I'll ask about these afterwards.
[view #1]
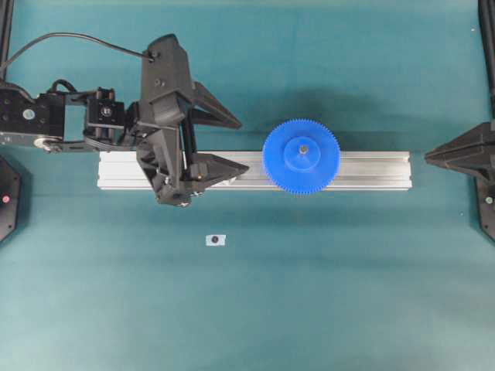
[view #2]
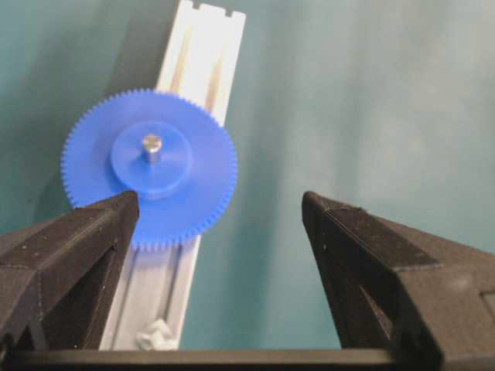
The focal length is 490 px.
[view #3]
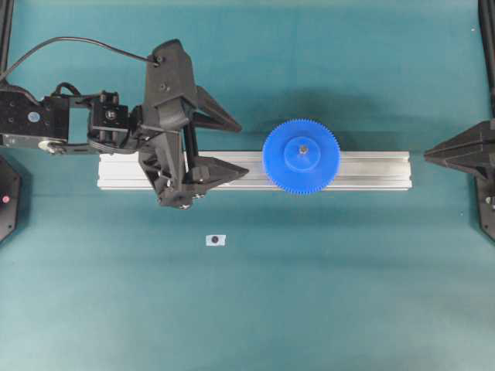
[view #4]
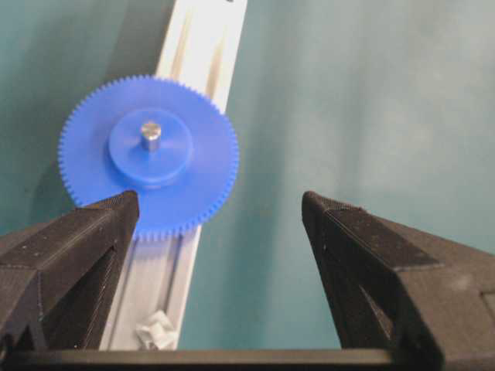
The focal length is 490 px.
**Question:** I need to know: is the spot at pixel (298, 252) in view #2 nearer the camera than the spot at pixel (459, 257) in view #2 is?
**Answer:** no

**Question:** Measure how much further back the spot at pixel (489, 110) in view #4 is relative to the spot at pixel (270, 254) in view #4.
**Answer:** 11.7 cm

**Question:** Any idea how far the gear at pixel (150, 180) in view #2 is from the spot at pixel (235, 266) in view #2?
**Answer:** 9.5 cm

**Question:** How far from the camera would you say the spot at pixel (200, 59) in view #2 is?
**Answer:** 43.5 cm

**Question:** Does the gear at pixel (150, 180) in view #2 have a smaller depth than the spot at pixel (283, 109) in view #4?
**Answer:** yes

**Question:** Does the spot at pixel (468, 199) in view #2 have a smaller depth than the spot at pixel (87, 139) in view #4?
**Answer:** no

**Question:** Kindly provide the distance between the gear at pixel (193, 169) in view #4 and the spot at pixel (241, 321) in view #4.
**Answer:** 11.2 cm

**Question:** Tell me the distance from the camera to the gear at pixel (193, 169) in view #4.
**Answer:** 34.8 cm

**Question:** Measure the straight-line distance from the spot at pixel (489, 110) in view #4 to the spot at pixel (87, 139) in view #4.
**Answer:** 39.0 cm

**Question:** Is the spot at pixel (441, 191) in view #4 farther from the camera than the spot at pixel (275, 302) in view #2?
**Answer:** yes

